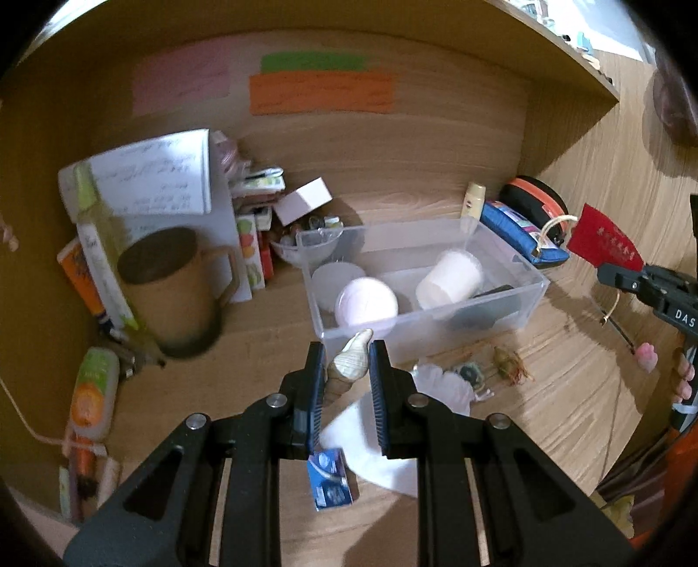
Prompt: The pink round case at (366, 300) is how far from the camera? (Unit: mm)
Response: 248 mm

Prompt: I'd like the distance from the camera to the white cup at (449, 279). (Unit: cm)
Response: 26.9 cm

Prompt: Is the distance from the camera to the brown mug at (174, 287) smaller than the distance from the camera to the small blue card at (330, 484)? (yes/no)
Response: no

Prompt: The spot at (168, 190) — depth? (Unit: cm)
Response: 17.7 cm

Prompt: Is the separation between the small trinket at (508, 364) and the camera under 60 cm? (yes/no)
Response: yes

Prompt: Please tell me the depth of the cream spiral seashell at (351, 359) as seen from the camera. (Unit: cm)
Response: 12.2 cm

